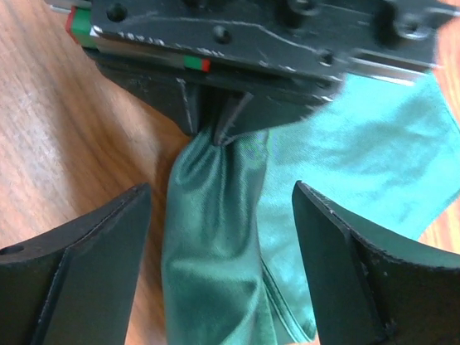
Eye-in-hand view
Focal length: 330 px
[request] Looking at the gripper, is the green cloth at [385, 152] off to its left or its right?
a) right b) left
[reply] a
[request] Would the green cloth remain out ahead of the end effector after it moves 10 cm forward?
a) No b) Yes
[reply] a
